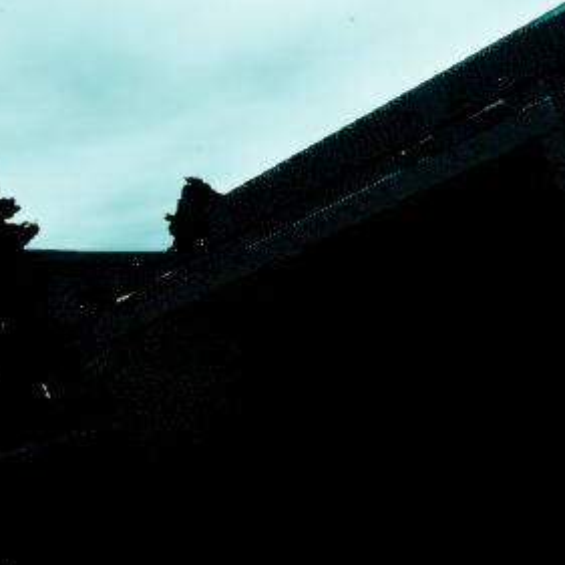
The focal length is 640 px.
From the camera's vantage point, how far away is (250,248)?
2.63 metres

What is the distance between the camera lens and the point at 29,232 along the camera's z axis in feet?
83.2

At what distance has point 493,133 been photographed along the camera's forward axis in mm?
2002

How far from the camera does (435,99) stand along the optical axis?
17.0 m

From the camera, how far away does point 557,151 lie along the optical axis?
188 cm
